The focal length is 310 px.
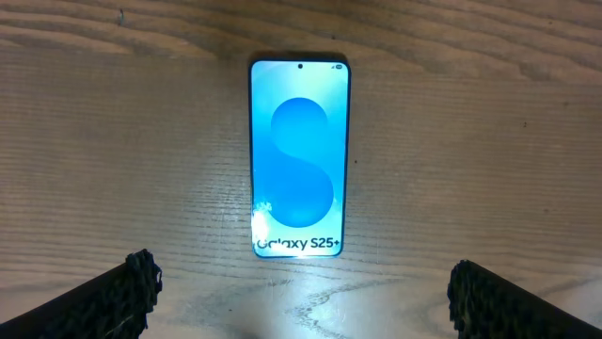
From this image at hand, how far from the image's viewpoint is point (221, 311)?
27.1cm

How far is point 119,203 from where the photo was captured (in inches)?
9.55

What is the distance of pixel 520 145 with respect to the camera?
26.0cm

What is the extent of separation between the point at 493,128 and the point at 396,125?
0.08m

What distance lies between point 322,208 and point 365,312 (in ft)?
0.38

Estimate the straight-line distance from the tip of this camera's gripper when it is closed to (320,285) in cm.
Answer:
19.3

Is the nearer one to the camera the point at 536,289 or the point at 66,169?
the point at 66,169

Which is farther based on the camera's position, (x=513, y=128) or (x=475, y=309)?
(x=513, y=128)

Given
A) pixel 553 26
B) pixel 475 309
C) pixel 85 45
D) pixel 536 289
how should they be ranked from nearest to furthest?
pixel 475 309 < pixel 85 45 < pixel 553 26 < pixel 536 289

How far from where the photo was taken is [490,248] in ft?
0.92

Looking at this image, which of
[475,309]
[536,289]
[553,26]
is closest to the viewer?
[475,309]

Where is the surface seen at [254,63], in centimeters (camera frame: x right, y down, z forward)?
(-3.6, -7.7, 22.1)

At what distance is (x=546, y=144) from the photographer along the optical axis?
26.2 centimetres

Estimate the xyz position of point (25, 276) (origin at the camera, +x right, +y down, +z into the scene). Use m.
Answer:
(-0.229, 0.088, 0.249)

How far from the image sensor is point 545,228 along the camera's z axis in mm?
280

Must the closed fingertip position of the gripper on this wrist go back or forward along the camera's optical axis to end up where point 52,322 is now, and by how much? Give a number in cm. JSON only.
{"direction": "back", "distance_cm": 3.5}

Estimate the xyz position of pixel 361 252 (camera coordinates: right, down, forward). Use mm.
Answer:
(51, 73, 270)

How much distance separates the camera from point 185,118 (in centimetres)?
23.3

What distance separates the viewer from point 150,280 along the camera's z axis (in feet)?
0.32

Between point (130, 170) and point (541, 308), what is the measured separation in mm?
256

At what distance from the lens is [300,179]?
9.49 inches

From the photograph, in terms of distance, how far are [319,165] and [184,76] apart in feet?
0.40

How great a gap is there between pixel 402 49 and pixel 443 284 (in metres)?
0.21

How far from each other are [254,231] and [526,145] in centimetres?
24.3

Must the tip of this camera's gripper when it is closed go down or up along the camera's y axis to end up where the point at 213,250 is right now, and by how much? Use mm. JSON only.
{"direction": "down", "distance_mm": 35}

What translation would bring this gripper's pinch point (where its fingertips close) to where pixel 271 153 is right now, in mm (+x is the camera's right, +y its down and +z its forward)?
(-24, -46, 140)

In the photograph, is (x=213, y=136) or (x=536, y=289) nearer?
(x=213, y=136)
